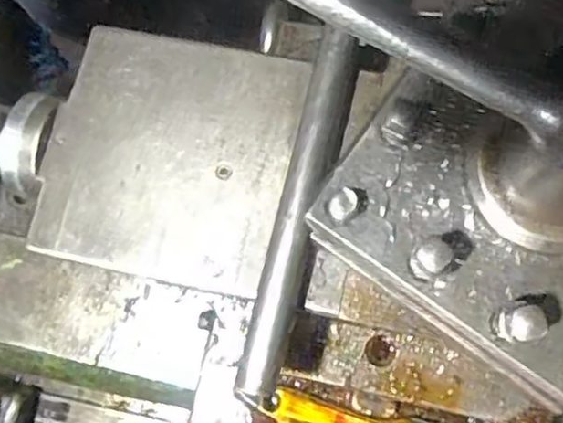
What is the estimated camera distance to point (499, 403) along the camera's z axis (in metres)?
0.371

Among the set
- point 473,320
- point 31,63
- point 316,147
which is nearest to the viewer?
point 473,320

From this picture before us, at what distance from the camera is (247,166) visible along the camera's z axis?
1.179 feet

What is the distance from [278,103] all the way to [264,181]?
0.152ft

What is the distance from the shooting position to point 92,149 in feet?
1.210

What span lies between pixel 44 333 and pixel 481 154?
0.352 metres

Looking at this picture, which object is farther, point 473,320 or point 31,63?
point 31,63

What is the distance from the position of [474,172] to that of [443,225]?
24 millimetres

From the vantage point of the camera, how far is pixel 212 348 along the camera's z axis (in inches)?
16.05

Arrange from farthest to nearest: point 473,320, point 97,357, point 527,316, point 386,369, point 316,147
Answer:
point 97,357, point 386,369, point 316,147, point 473,320, point 527,316

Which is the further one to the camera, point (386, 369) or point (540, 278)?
point (386, 369)

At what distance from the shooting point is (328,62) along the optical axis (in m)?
0.347

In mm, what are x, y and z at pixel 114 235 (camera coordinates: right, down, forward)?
(-92, 12, 361)

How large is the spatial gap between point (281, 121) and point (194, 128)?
5.0 cm

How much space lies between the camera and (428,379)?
1.242ft

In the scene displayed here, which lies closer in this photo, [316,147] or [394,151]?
[394,151]

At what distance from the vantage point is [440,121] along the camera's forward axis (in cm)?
25.5

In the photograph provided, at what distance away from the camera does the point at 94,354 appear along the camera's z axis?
1.519 ft

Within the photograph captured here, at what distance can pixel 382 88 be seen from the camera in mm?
360

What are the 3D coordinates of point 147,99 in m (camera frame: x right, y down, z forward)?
(-0.077, -0.066, 0.370)

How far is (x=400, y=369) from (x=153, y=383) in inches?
7.03

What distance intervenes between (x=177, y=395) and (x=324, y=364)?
133 millimetres

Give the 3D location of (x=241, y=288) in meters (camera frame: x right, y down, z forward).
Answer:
(-0.021, 0.040, 0.349)
